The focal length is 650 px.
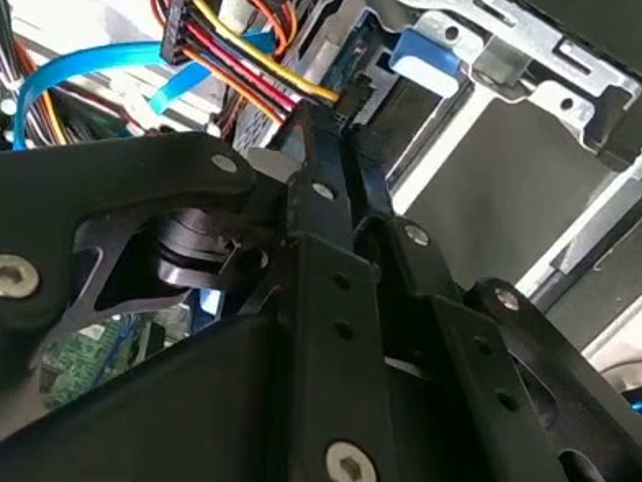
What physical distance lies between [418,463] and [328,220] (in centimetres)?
4.6

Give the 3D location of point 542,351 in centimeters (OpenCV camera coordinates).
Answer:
(3.7, 1.8, 11.2)

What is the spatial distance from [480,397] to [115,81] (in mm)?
216

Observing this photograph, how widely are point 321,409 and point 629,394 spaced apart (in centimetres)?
42.1

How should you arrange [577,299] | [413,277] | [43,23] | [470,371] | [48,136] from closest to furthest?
[470,371] < [413,277] < [577,299] < [48,136] < [43,23]

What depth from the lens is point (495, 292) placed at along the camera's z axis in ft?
0.40

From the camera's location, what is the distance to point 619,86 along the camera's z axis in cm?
15.1

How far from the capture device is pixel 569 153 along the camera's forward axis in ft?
0.69

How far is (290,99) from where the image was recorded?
163mm

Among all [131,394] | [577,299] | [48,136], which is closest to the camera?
[131,394]

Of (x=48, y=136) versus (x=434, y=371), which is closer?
(x=434, y=371)

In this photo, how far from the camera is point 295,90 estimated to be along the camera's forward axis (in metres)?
0.16

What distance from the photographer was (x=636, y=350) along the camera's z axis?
442 millimetres

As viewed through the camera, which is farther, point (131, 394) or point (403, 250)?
point (403, 250)

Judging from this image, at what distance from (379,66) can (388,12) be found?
0.01 m

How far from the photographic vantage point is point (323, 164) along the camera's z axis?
130 mm

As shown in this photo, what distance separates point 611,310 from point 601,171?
38 mm

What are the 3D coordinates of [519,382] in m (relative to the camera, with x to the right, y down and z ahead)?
(0.027, 0.019, 0.092)

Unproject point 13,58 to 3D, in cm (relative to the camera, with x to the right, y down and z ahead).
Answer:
(-11.4, -6.8, 23.1)

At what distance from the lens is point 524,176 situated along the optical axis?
234 millimetres

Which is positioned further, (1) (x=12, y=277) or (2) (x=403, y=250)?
(2) (x=403, y=250)

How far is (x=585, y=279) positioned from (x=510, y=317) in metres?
0.07

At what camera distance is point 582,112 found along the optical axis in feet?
0.54
